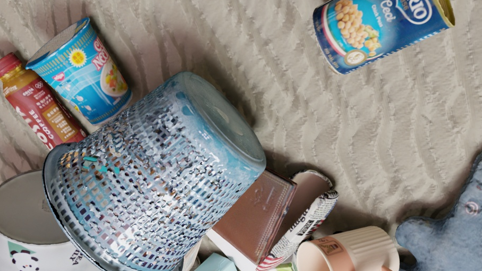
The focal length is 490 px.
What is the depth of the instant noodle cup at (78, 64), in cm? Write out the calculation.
Opposite edges: (54, 37), (113, 116)
Actual span ≈ 12.7 cm
Apparent span = √((113 − 54)² + (116 − 37)²) = 99 px
Depth = focal length × actual span / apparent span = 490 × 12.7 / 99 = 62.9 cm
